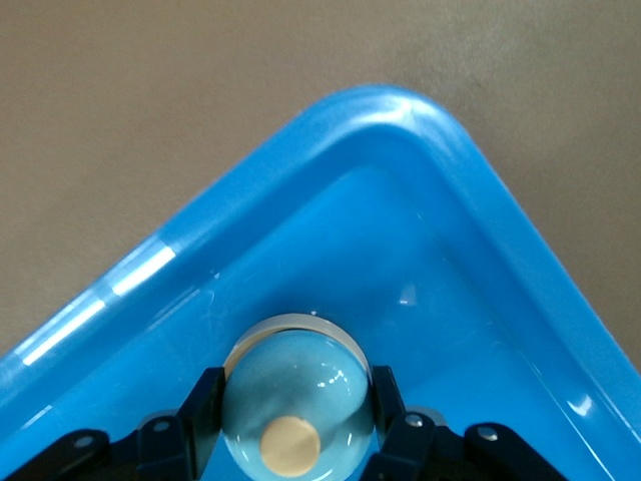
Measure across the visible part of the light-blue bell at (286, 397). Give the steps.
Real size: about 5.2 cm
Edges: (223, 397), (371, 397)
Apparent size = 371 - 223 = 148 px
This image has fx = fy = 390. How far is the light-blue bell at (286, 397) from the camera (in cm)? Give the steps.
Depth = focal length * real size / apparent size = 390 * 5.2 / 148 = 13.7 cm
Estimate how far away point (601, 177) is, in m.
0.155
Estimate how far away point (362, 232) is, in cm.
15.8
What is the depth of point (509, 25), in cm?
14.9
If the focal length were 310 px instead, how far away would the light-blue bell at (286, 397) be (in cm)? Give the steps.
Depth = focal length * real size / apparent size = 310 * 5.2 / 148 = 10.9 cm
